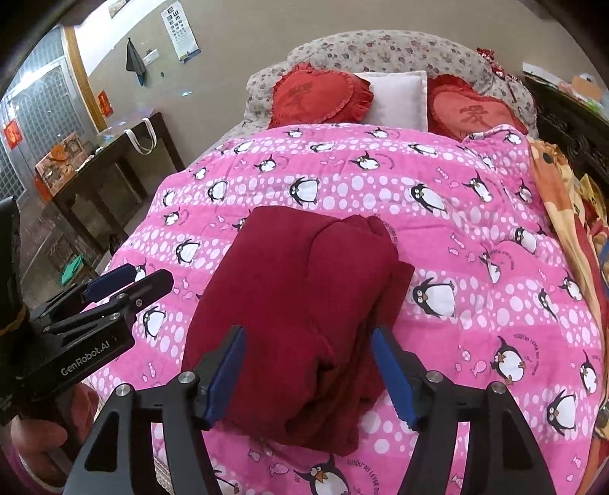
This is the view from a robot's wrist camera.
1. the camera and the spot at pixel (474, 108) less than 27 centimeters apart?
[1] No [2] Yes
1
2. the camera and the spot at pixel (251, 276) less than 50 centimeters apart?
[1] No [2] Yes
2
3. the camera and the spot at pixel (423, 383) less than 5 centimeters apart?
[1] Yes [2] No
2
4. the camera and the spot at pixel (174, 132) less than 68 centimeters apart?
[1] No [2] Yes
1
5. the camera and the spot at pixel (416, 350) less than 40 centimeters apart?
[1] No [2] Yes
2
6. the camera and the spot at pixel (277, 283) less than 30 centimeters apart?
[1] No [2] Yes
2
